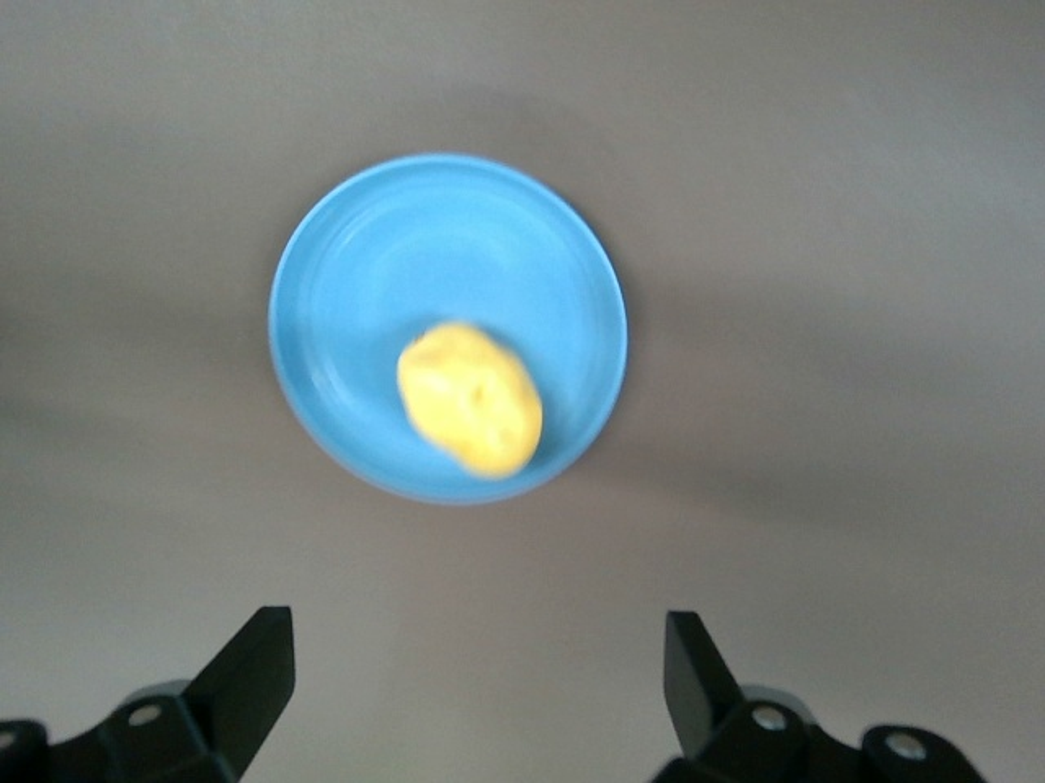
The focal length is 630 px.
Any idea which is longer in real life, the potato or the plate at (430,240)? Return JSON.
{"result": "plate"}

In the image, is the potato up or down from the plate at (430,240)? Return JSON.
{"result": "down"}

